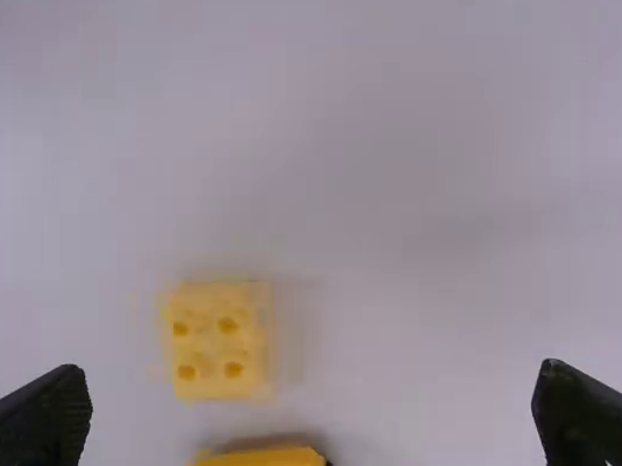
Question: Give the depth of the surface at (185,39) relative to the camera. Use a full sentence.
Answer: Seen from the camera, the surface at (185,39) lies at a depth of 14.8 cm.

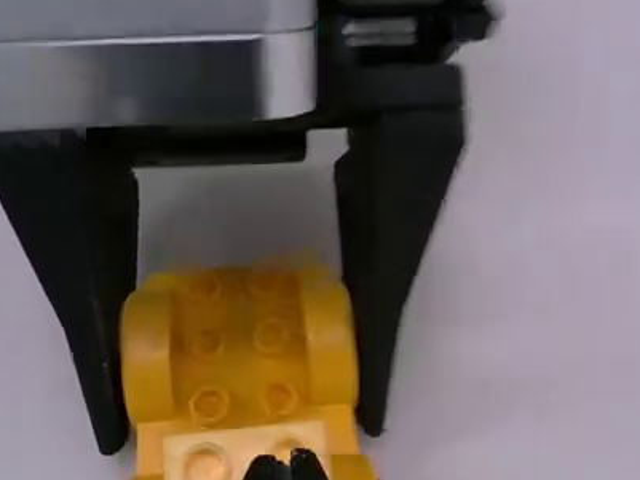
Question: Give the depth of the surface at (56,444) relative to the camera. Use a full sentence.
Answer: Seen from the camera, the surface at (56,444) lies at a depth of 15.9 cm.

